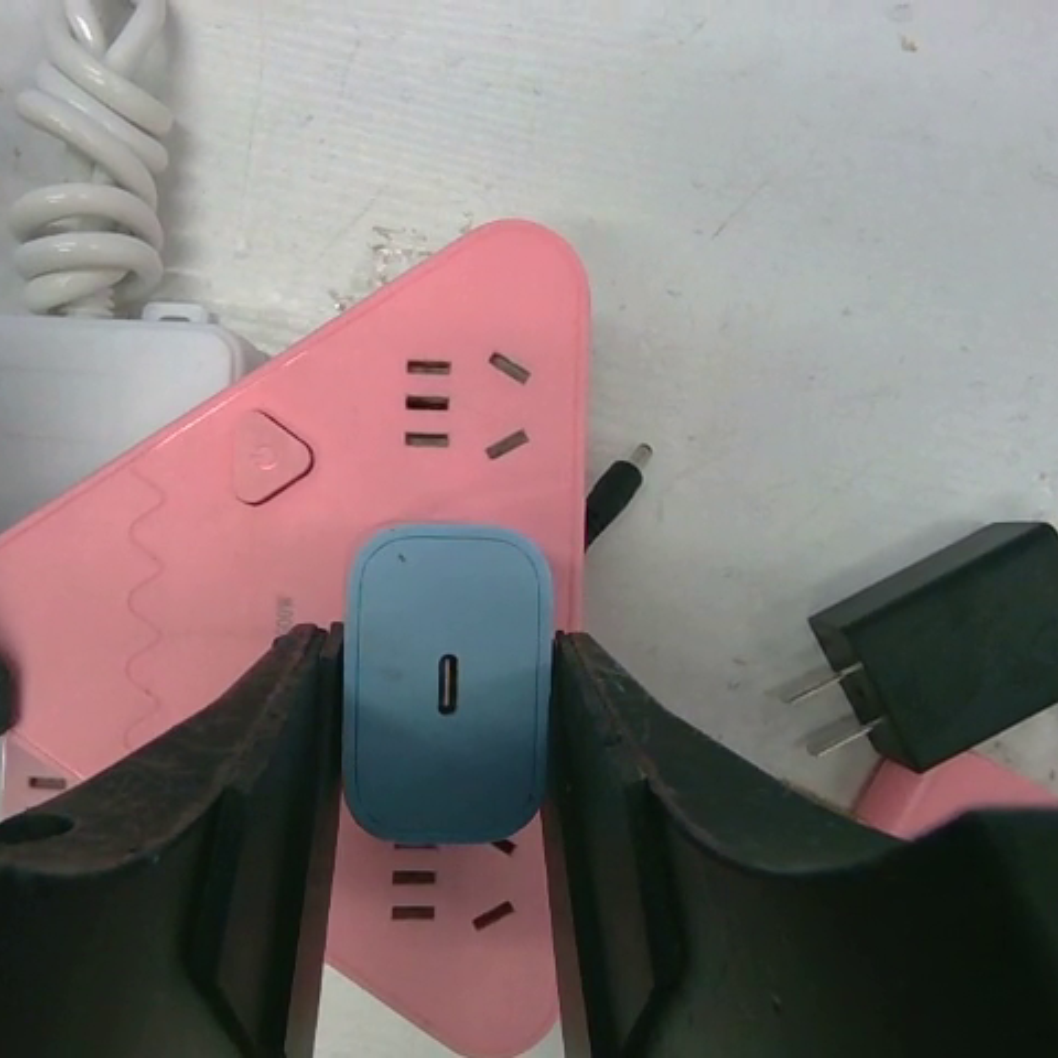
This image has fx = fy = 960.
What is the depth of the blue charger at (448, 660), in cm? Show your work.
Real span: about 4.6 cm
Endpoints: (448, 525), (448, 843)
Span in the image = 843 - 525 = 318 px
Distance from the camera = focal length * real span / span in the image = 960 * 4.6 / 318 = 13.9 cm
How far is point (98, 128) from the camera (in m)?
0.220
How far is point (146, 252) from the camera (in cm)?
21.9
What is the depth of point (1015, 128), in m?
0.219
